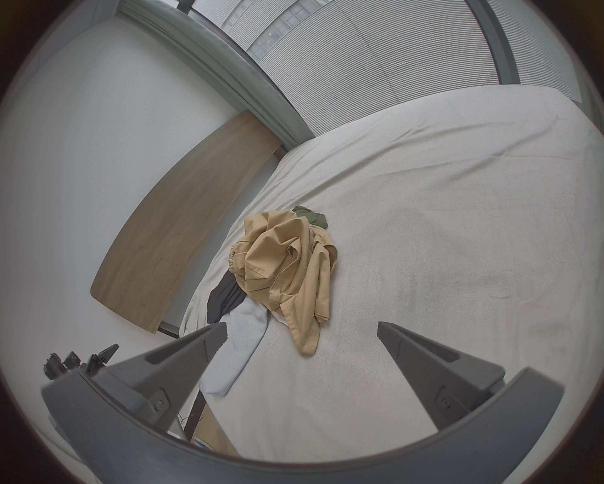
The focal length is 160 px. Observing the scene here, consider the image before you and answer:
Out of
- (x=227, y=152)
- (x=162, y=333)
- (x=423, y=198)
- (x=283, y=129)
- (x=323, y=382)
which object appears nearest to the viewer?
(x=323, y=382)

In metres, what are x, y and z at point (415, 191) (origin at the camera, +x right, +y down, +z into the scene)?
(0.247, -0.110, 0.301)

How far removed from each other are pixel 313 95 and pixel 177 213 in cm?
114.3

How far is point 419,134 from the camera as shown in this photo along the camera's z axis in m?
0.388

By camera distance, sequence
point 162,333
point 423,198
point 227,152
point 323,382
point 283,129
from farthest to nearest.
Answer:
point 283,129, point 227,152, point 162,333, point 423,198, point 323,382

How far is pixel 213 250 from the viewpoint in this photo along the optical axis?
34.13 inches

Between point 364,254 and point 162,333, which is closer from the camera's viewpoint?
point 364,254

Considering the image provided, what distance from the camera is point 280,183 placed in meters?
0.822

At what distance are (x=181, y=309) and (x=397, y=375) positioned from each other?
3.196ft

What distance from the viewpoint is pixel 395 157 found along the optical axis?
39.7 centimetres

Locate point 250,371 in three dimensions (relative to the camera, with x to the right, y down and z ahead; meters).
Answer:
(-0.114, 0.287, 0.294)

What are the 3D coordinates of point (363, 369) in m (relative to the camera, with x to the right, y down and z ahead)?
(0.090, 0.185, 0.192)

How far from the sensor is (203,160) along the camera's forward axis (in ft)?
2.590

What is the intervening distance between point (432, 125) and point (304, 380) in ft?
2.518

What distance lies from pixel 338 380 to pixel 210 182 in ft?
3.314

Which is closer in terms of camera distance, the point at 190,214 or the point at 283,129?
the point at 190,214

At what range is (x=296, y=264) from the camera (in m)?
0.319

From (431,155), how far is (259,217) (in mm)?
483

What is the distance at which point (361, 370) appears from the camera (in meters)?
0.192

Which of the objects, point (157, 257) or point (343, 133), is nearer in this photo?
point (157, 257)

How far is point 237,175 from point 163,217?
494 mm

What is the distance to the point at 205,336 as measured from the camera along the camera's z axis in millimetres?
69

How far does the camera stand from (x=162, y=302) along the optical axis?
62.1cm
